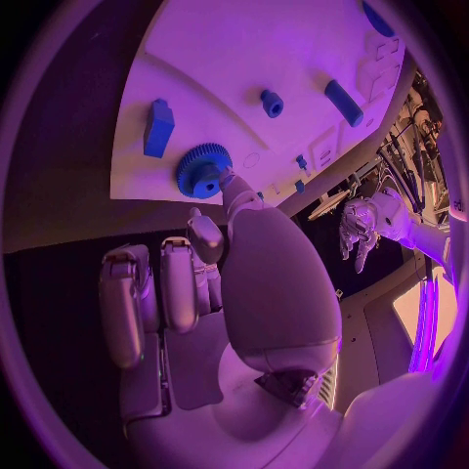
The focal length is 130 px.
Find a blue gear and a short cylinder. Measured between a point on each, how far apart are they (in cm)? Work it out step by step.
Blue gear: pixel (202, 167), depth ≈ 11.1 cm
Short cylinder: pixel (271, 103), depth ≈ 6.5 cm
Difference in the image plane ≈ 5.4 cm
Depth difference = 11.1 - 6.5 = 4.6 cm
Distance = sqrt(difference in the image plane^2 + depth difference^2) = sqrt(5.4^2 + 4.6^2) = 7.1 cm
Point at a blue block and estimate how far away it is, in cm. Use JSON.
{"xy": [158, 127], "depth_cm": 5.4}
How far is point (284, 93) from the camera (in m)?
0.073
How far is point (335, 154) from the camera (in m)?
0.221
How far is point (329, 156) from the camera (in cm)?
20.7
